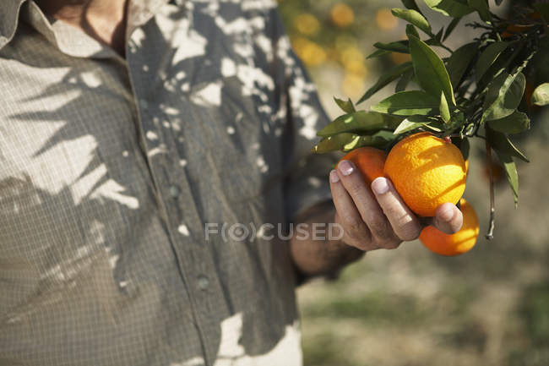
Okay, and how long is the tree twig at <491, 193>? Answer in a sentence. The physical length of the tree twig at <491, 193> comes to roughly 84 millimetres.
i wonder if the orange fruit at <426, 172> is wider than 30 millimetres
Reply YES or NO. YES
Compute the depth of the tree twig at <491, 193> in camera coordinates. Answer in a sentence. As far as I can tell, the tree twig at <491, 193> is 574 millimetres from the camera.
